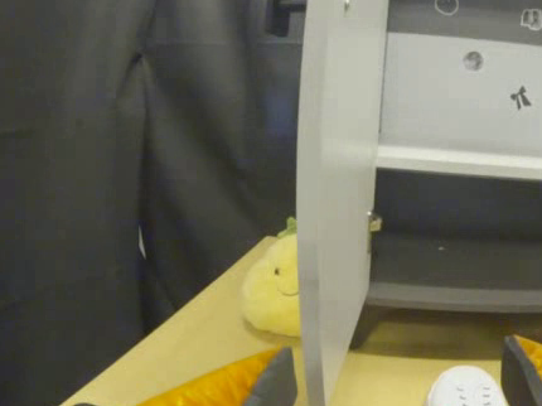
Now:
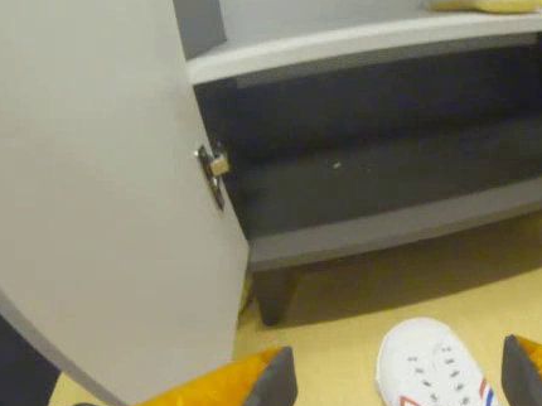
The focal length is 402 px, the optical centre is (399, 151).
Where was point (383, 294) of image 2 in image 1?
[445, 349]
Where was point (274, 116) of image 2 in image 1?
[402, 197]
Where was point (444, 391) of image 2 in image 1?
out of view
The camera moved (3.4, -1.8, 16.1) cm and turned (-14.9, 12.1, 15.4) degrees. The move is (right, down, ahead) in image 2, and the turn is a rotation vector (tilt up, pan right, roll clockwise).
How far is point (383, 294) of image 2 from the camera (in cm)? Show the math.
Match in image 1: (445, 349)
Lens distortion: too large to triangulate
Depth ≈ 44.6 cm
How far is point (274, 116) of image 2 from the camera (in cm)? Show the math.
Match in image 1: (402, 197)
Lens distortion: too large to triangulate
Depth ≈ 57.3 cm
